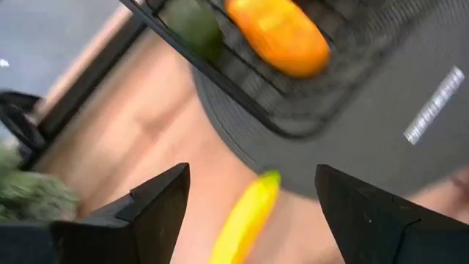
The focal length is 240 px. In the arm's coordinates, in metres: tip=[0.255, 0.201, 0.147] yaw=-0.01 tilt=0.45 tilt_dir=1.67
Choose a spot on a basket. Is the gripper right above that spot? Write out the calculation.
Basket: at (295, 105)
Spot straight below the gripper: (253, 165)
Offset right in the picture ≈ 0.048 m
Offset up in the picture ≈ 0.066 m
Picture right, in the arm's axes = (cos(yaw), sin(yaw)) = (cos(-0.01), sin(-0.01)) = (1.000, -0.010)
Picture up, in the arm's axes = (-sin(yaw), cos(yaw)) = (0.010, 1.000)
Move = offset right × picture right + offset up × picture up = 0.048 × (1.000, -0.010) + 0.066 × (0.010, 1.000) = (0.049, 0.066) m
New position = tip + move = (0.255, 0.201) + (0.049, 0.066) = (0.304, 0.267) m
Length of the move = √(0.049² + 0.066²) = 0.082 m
Lined up (within 0.02 m)? 0.082 ≥ 0.02, so no
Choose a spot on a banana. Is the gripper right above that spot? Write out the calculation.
Banana: at (250, 213)
Spot straight below the gripper: (253, 165)
Offset right in the picture ≈ -0.004 m
Offset up in the picture ≈ -0.047 m
Picture right, in the arm's axes = (cos(yaw), sin(yaw)) = (cos(-0.01), sin(-0.01)) = (1.000, -0.010)
Picture up, in the arm's axes = (-sin(yaw), cos(yaw)) = (0.010, 1.000)
Move = offset right × picture right + offset up × picture up = -0.004 × (1.000, -0.010) + (-0.047) × (0.010, 1.000) = (-0.004, -0.047) m
New position = tip + move = (0.255, 0.201) + (-0.004, -0.047) = (0.251, 0.154) m
Length of the move = √((-0.004)² + (-0.047)²) = 0.047 m
Lined up (within 0.02 m)? 0.047 ≥ 0.02, so no
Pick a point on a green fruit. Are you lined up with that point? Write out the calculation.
Green fruit: at (189, 17)
Spot straight below the gripper: (253, 165)
Offset right in the picture ≈ -0.065 m
Offset up in the picture ≈ 0.150 m
Picture right, in the arm's axes = (cos(yaw), sin(yaw)) = (cos(-0.01), sin(-0.01)) = (1.000, -0.010)
Picture up, in the arm's axes = (-sin(yaw), cos(yaw)) = (0.010, 1.000)
Move = offset right × picture right + offset up × picture up = -0.065 × (1.000, -0.010) + 0.150 × (0.010, 1.000) = (-0.064, 0.151) m
New position = tip + move = (0.255, 0.201) + (-0.064, 0.151) = (0.191, 0.352) m
Length of the move = √((-0.064)² + 0.151²) = 0.164 m
Lined up (within 0.02 m)? 0.164 ≥ 0.02, so no
